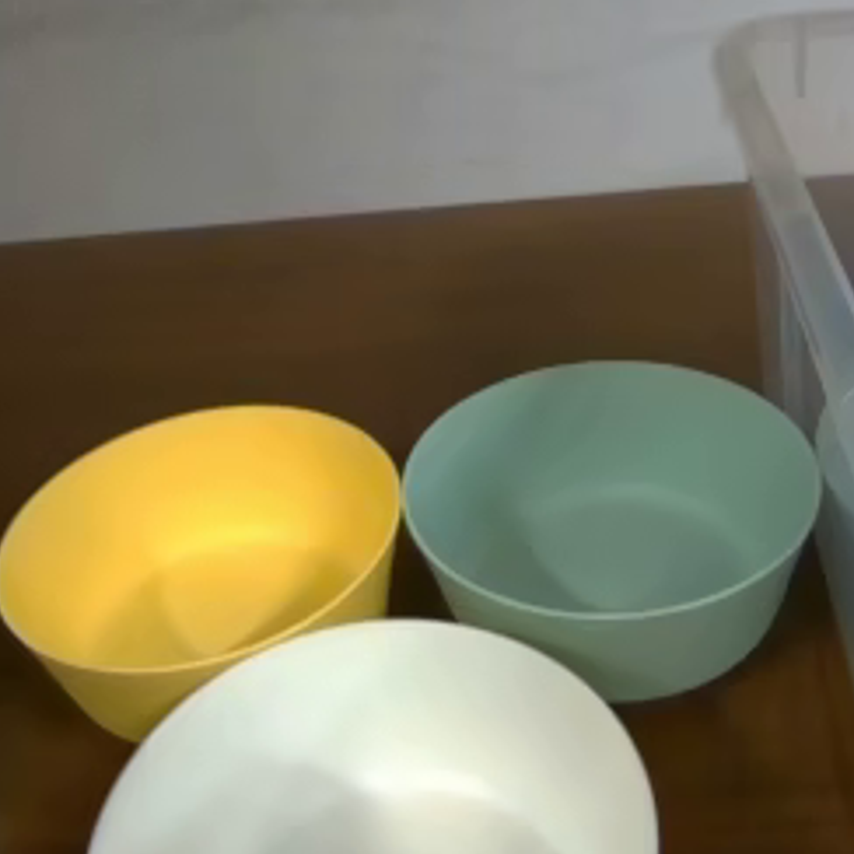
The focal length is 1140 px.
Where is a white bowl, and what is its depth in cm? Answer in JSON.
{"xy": [376, 810], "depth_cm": 28.3}
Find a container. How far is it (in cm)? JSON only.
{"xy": [197, 544], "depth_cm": 38.8}
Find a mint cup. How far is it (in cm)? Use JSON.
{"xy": [610, 481], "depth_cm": 38.8}
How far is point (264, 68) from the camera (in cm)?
60.5
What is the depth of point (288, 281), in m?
0.576
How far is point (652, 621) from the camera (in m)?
0.280
